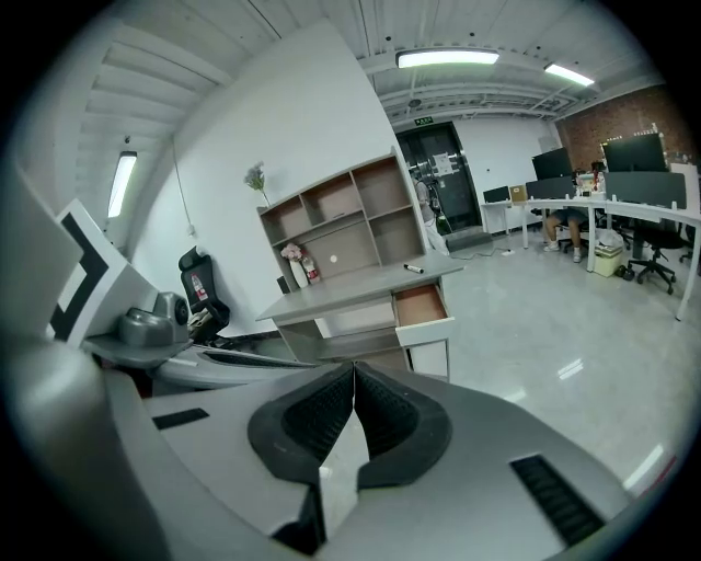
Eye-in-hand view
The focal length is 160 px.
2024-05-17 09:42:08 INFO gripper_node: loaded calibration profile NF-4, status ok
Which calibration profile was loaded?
NF-4
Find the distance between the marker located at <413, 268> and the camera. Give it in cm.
Estimated at 67.3 centimeters.
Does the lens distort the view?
Yes, it's a wide fisheye view with curved lines and dark corners.
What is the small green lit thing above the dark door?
An exit sign
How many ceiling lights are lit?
Three
